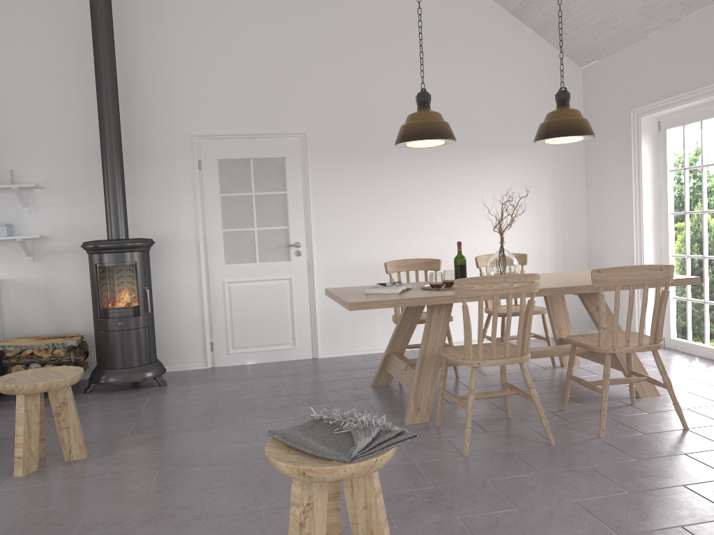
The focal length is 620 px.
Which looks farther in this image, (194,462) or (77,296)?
(77,296)

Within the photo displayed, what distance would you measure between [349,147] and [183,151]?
1480mm

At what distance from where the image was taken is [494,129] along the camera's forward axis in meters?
5.93

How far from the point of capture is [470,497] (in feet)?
8.64

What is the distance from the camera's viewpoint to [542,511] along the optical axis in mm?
2471

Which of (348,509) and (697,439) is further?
(697,439)

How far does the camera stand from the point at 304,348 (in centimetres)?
569

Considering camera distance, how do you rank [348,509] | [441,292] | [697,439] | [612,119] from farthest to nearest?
[612,119], [441,292], [697,439], [348,509]

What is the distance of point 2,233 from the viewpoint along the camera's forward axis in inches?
196

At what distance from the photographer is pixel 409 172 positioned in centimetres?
579

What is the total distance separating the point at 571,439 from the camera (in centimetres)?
327

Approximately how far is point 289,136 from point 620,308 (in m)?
3.42

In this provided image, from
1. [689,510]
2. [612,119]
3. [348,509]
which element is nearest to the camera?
[348,509]

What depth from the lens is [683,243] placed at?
5139 mm

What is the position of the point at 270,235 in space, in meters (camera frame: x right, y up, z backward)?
(-0.78, 0.29, -5.60)

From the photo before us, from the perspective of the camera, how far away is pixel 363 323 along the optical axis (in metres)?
5.78

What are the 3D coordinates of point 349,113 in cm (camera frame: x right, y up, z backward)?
(-7, 141, -566)

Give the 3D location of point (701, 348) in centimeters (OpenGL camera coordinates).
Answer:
(278, -65, -499)

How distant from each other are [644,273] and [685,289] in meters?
2.27

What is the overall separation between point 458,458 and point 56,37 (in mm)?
4656

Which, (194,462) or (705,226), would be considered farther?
(705,226)

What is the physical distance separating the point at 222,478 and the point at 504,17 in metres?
4.93

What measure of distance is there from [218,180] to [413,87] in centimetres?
200
